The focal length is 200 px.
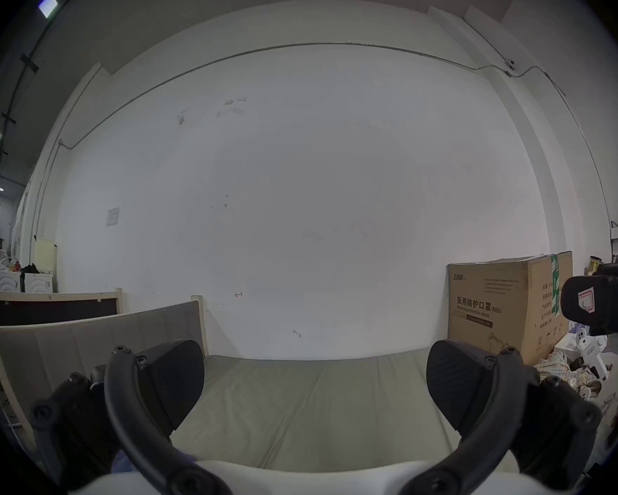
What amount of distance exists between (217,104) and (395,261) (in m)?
1.794

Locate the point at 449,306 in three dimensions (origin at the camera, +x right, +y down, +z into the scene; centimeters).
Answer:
(85.3, 36.5, 99.7)

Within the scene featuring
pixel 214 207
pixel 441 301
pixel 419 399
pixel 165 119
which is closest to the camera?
pixel 419 399

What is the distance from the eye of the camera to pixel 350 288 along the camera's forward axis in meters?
1.058

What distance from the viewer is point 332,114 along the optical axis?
116.9 centimetres

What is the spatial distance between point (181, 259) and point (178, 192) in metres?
0.488

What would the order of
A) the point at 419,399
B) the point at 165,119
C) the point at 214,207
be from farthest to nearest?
1. the point at 165,119
2. the point at 214,207
3. the point at 419,399

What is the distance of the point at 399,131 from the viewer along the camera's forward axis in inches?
43.87

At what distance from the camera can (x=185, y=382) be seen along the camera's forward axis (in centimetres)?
6.3

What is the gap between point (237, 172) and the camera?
118.5 cm

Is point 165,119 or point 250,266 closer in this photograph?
point 250,266

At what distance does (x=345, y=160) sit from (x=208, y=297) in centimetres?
118.3

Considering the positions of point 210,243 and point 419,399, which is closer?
point 419,399

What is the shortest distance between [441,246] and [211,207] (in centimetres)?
144.7

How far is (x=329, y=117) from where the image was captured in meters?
1.168

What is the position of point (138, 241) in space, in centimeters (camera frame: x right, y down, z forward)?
(-134.5, -4.4, 120.7)

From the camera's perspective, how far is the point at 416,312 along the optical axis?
1.013 m

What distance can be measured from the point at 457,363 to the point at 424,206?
1.222m

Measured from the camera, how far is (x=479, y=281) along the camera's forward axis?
72.9cm

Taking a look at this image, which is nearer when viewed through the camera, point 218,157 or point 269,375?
point 269,375

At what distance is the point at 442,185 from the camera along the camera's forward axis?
1.059 metres

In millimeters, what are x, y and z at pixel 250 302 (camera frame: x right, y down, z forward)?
(-337, 317, 1092)

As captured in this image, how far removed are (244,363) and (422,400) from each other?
90.6cm
